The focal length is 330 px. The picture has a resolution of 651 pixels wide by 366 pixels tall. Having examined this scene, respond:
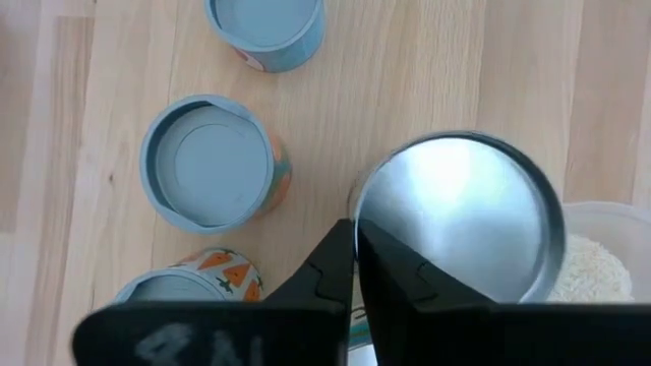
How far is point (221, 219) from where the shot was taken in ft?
0.507

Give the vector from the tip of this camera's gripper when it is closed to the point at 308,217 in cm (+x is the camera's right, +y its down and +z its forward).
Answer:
(-2.3, 0.3, 9.6)

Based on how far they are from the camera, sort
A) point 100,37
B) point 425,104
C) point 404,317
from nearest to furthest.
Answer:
1. point 404,317
2. point 425,104
3. point 100,37

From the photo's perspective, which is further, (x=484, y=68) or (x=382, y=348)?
(x=484, y=68)

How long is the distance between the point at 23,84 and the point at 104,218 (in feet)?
0.426

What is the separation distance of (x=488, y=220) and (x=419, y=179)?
0.027m

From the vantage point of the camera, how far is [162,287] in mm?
152

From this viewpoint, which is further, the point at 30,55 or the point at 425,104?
the point at 30,55

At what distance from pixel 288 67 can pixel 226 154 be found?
0.079 meters

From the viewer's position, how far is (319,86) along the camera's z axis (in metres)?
0.207

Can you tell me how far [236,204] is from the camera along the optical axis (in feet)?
0.506

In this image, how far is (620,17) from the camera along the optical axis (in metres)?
0.239

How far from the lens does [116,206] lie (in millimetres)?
258

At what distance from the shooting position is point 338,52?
0.207m

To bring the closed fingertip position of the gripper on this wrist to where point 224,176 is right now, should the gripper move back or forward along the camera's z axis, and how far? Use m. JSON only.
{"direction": "forward", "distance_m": 0.046}

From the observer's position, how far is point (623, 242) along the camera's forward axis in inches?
8.71

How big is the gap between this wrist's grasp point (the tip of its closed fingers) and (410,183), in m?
0.025

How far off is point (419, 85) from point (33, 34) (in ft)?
1.022

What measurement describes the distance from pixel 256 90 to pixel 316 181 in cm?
6.9

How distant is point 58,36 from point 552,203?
1.170 feet

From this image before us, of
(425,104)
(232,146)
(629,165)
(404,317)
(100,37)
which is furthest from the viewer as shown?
(100,37)

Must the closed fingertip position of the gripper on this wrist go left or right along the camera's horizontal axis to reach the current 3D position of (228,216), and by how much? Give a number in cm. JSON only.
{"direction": "left", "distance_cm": 5.8}

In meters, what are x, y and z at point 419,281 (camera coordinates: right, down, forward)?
(0.018, 0.020, 0.066)

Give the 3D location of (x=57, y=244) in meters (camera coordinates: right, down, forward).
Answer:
(-0.218, 0.050, 0.261)

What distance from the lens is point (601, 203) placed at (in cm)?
23.7

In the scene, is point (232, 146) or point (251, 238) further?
point (251, 238)

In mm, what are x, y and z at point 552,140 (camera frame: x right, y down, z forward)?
(165, -30, 240)
